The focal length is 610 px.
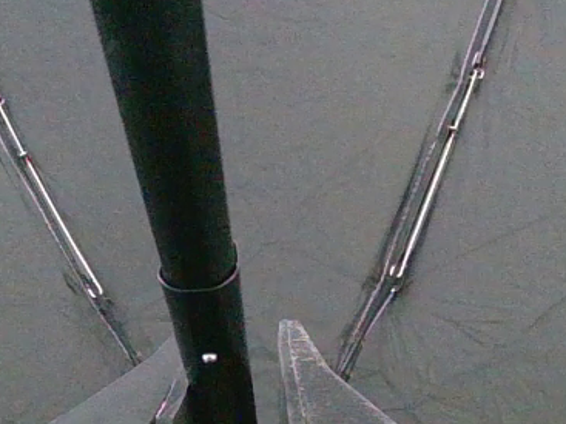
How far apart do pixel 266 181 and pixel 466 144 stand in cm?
13.8

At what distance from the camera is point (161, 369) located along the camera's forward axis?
10.5 centimetres

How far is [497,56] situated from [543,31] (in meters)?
0.03

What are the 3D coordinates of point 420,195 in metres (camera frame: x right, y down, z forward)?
(0.090, -0.011, 0.399)

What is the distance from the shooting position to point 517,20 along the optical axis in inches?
14.91

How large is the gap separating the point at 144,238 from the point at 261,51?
0.445ft

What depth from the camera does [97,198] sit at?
35.3 centimetres

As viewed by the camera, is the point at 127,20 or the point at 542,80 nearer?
the point at 127,20

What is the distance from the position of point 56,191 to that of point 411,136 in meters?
0.23

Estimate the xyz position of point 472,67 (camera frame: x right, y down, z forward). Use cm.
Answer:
(12.3, -9.4, 40.3)

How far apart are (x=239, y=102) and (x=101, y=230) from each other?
0.367 feet

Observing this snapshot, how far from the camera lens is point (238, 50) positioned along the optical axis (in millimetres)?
377

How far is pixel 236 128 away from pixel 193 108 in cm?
29.9

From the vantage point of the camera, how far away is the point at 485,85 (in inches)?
15.90

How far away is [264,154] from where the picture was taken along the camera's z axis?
1.196 feet

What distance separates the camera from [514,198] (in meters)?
0.39

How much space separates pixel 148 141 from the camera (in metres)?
0.07

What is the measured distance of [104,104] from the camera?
14.71 inches

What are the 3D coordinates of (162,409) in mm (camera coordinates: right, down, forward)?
(-18, 29, 86)

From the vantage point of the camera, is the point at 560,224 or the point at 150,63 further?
the point at 560,224
